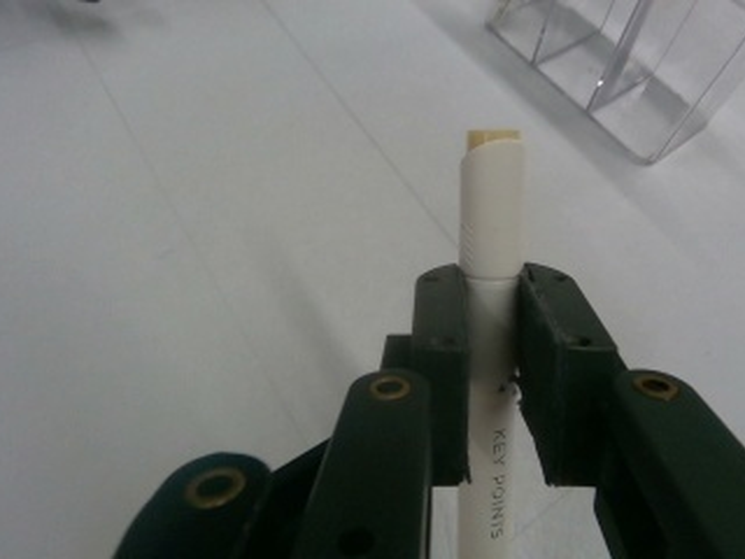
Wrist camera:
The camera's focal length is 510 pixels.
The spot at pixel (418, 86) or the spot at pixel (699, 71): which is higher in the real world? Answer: spot at pixel (699, 71)
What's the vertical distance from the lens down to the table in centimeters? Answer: 18.7
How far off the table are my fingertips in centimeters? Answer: 8.6
